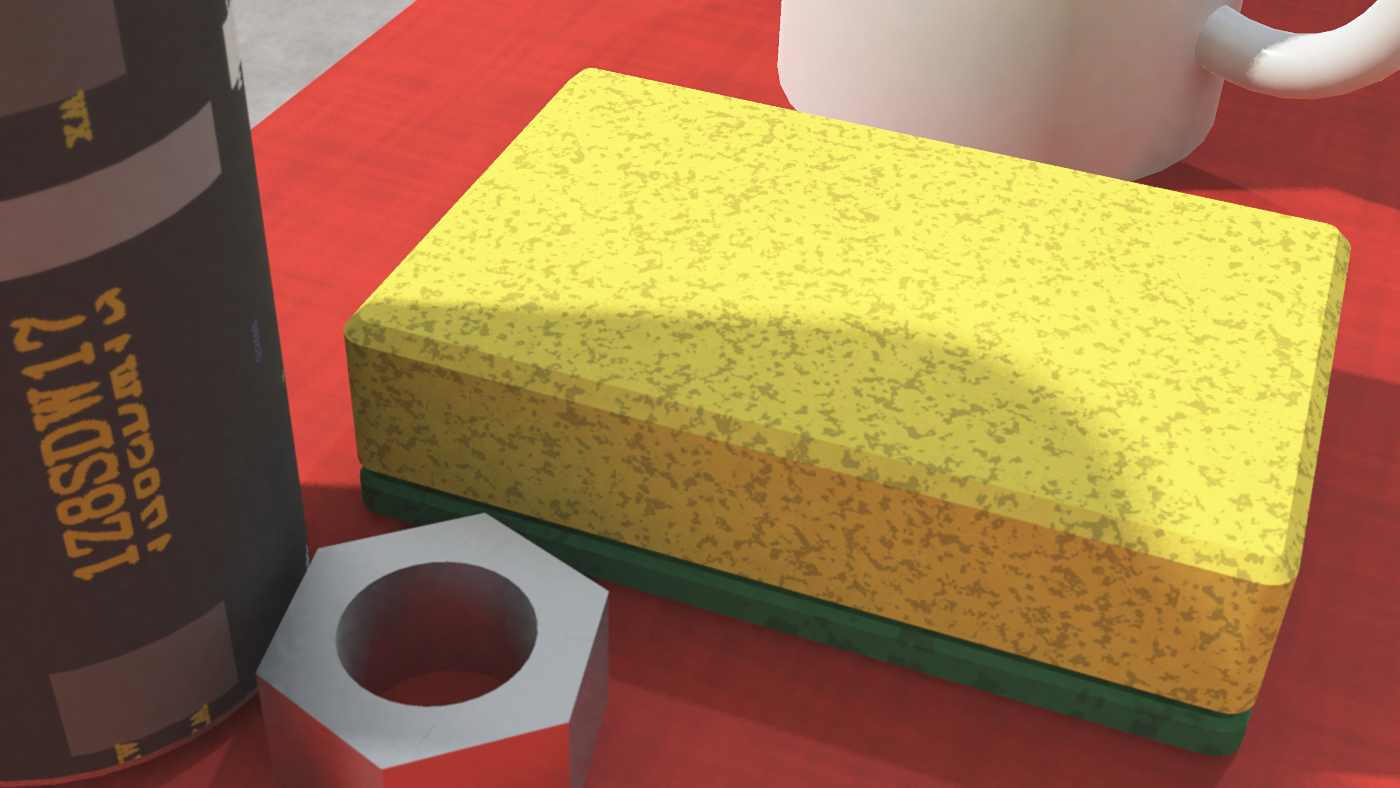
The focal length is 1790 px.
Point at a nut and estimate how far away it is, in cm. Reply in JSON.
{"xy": [432, 626], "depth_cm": 19.8}
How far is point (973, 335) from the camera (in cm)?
20.8
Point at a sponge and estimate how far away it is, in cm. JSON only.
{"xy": [872, 395], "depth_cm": 19.8}
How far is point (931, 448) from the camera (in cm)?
19.1
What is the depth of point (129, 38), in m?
0.145
